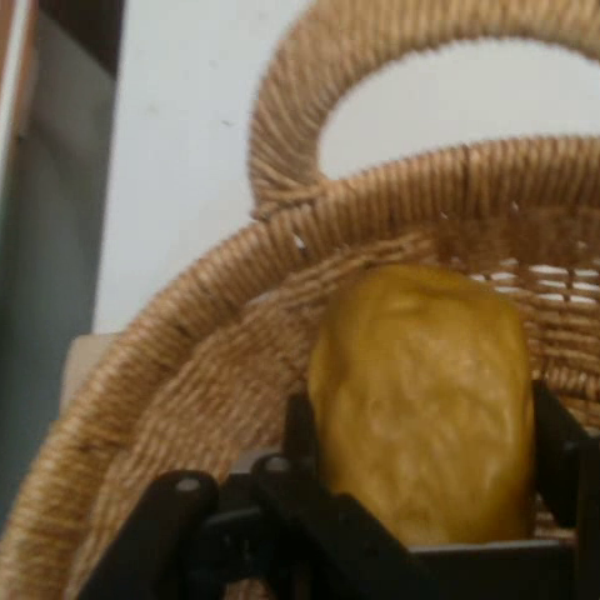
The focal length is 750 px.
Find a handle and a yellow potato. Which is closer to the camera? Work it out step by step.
Handle: at (441, 75), depth ≈ 29.3 cm
Yellow potato: at (423, 400), depth ≈ 15.8 cm
Depths: 15.8 < 29.3
Closer to the camera: yellow potato
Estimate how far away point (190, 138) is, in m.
0.325
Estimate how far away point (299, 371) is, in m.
0.237
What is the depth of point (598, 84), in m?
0.270
